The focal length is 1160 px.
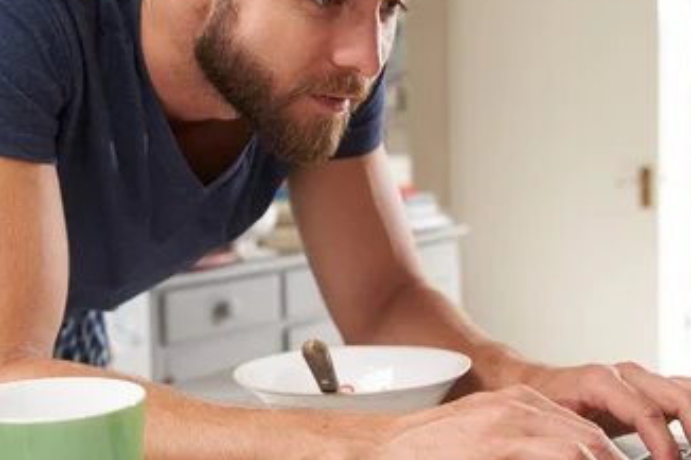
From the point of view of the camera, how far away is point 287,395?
92 cm

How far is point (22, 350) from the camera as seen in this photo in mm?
836

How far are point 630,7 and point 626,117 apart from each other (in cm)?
40

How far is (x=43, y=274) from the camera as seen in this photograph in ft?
2.87

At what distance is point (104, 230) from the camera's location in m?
1.17

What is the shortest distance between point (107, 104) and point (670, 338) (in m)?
3.61

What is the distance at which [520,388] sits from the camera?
816mm

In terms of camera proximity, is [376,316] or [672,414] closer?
[672,414]

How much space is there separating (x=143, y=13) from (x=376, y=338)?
431 millimetres

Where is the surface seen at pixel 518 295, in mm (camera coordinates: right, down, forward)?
(677, 257, 4588)

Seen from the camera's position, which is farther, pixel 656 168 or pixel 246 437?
pixel 656 168

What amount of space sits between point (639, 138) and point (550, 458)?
3.68 m

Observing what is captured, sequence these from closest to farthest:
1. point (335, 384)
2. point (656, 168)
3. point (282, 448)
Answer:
1. point (282, 448)
2. point (335, 384)
3. point (656, 168)

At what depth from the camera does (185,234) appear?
1.23 metres

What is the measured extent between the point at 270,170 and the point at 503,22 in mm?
3383

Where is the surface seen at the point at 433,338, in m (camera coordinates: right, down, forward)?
(0.09, 0.11, 1.19)

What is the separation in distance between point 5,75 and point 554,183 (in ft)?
12.2

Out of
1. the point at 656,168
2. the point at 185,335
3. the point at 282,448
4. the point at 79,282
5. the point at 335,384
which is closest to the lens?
the point at 282,448

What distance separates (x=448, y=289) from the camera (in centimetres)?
364

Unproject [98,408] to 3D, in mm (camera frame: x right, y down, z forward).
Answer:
(-146, 105, 692)

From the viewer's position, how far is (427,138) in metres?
4.74

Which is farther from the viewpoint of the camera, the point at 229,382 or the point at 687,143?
the point at 687,143

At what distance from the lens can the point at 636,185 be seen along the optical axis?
4.27 m
